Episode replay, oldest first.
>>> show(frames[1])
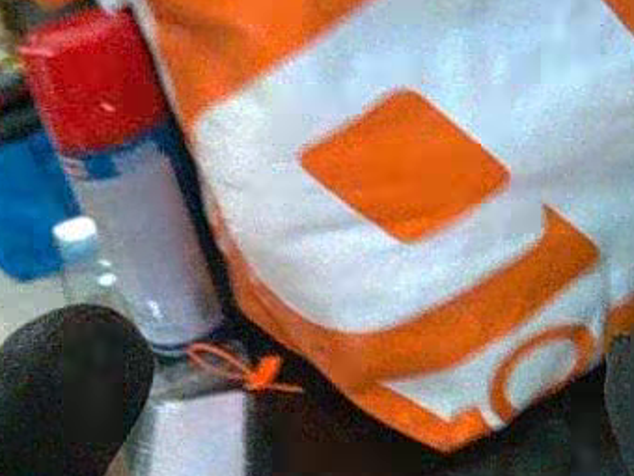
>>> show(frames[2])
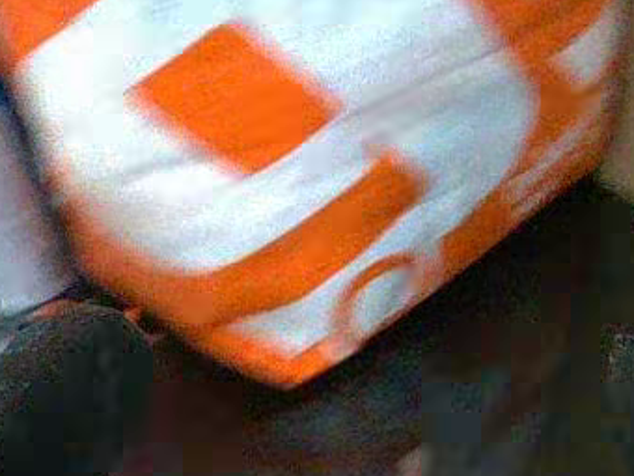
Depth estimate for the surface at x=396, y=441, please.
Roughly 0.357 m
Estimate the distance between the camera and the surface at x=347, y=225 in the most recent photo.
Roughly 0.350 m
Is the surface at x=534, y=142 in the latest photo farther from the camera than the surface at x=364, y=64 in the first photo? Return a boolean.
True
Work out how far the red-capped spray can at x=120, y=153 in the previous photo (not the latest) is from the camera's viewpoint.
Roughly 0.389 m
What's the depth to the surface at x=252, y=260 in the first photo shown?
Roughly 0.346 m
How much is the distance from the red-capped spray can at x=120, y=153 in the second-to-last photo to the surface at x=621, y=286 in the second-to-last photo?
Roughly 0.253 m
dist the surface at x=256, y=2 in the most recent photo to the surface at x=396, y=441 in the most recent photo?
Roughly 0.206 m
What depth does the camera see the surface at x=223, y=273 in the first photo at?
Roughly 0.455 m
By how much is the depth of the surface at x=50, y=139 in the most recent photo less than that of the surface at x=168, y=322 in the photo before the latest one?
0.121 m
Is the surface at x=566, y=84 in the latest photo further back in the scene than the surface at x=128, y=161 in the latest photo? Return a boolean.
True
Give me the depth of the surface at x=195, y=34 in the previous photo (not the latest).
Roughly 0.296 m
